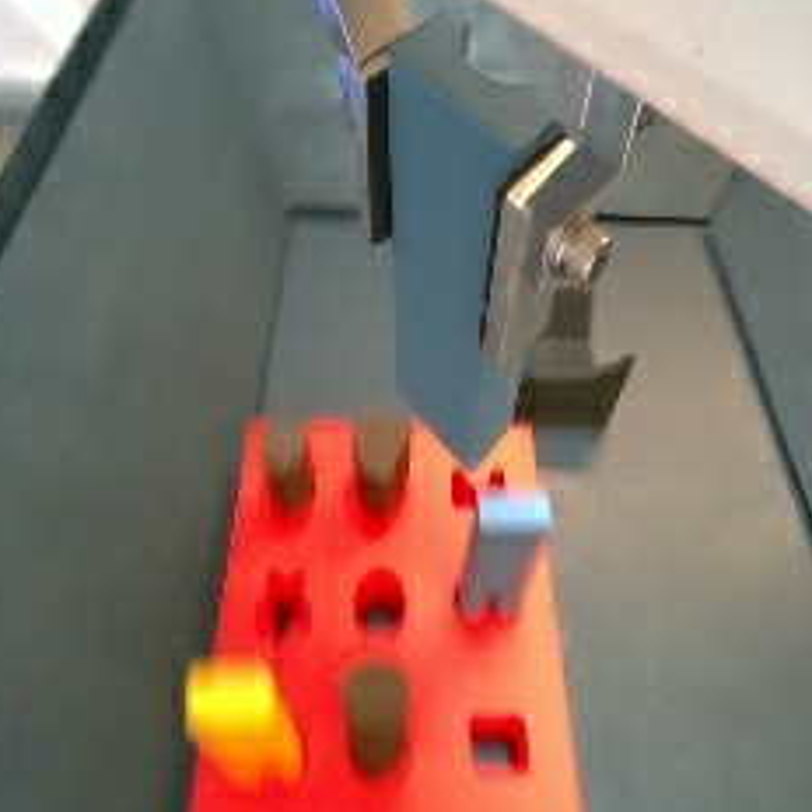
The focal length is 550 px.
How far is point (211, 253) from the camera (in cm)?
51.2
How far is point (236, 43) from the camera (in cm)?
61.2
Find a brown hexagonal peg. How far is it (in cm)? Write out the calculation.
Location: (383, 439)
Edge pixels: (355, 462), (407, 462)
Span in the image = 407 − 355 = 52 px
Physical span ≈ 3.7 cm
Depth = focal length × physical span / span in the image = 550 × 3.7 / 52 = 39.1 cm
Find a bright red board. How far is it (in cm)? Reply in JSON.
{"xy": [491, 673], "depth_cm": 35.9}
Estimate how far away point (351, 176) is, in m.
0.630
